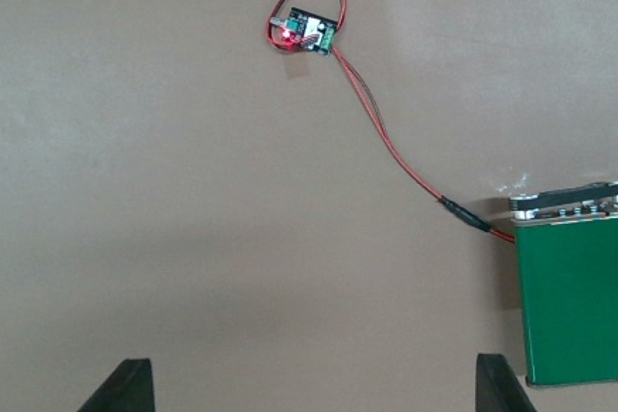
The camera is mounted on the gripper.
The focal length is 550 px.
To reach the small circuit board seen at (311, 29), the hand has to go left.
For the fingertips to be even with the small circuit board seen at (311, 29), the arm must advance 0.400 metres.
